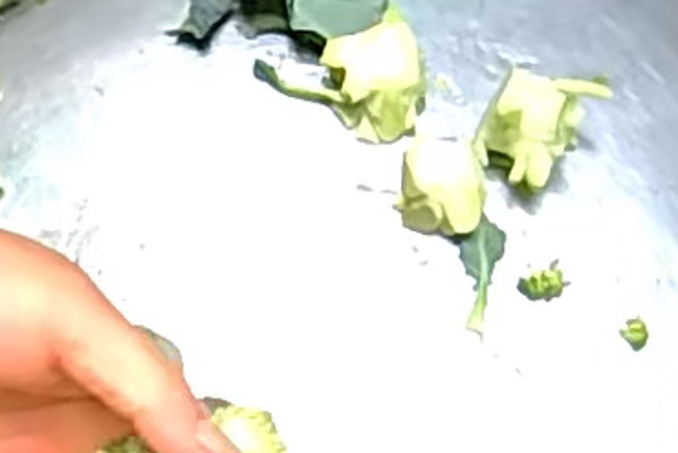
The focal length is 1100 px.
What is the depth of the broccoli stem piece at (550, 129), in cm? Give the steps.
Edges: (595, 79), (516, 189)
Actual size ≈ 6.1 cm
Size in the image = sqrt((595 - 516)^2 + (189 - 79)^2) = 135 px
Depth = focal length * actual size / size in the image = 1100 * 6.1 / 135 = 49.7 cm
